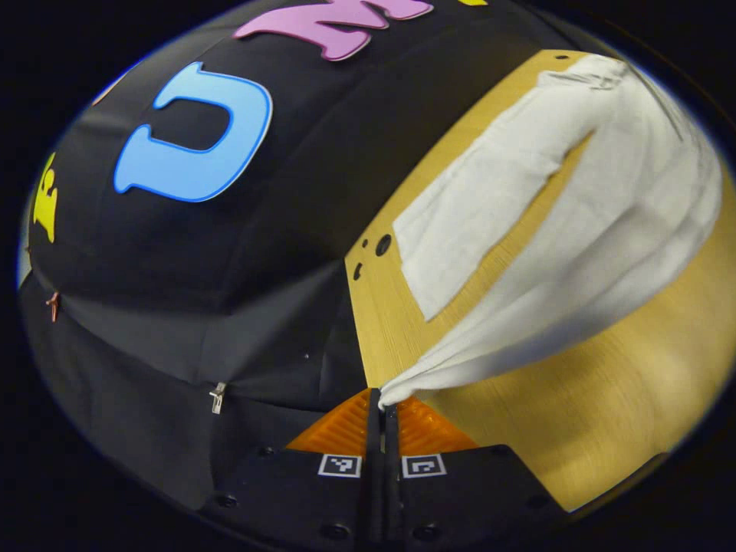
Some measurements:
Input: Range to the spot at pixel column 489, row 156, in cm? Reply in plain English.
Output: The spot at pixel column 489, row 156 appears at a camera distance of 33.2 cm.
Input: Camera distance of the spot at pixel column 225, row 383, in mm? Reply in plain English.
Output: The range from the camera to the spot at pixel column 225, row 383 is 532 mm.
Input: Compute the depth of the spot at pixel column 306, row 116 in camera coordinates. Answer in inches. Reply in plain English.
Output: Seen from the camera, the spot at pixel column 306, row 116 lies at a depth of 13.8 in.
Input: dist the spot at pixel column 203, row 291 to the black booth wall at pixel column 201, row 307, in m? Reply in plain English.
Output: A string stretched from the spot at pixel column 203, row 291 to the black booth wall at pixel column 201, row 307 would measure 0.059 m.
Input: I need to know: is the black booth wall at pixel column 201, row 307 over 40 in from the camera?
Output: no
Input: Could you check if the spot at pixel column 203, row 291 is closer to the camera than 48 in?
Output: yes
